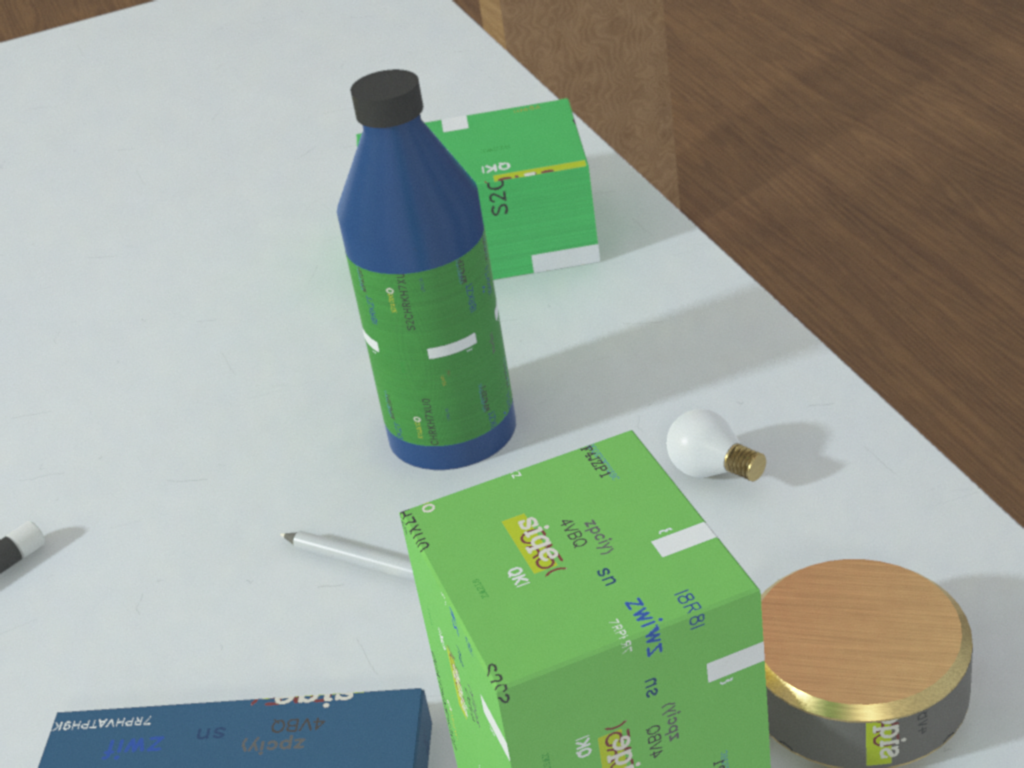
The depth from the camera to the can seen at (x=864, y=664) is 58.9 cm.
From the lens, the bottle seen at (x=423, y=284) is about 70.9 cm away.
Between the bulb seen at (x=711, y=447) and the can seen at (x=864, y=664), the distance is 15.7 cm.
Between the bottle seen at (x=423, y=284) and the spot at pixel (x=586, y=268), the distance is 21.0 cm.
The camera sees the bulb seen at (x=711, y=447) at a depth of 72.0 cm.
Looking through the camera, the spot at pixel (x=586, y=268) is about 90.2 cm away.
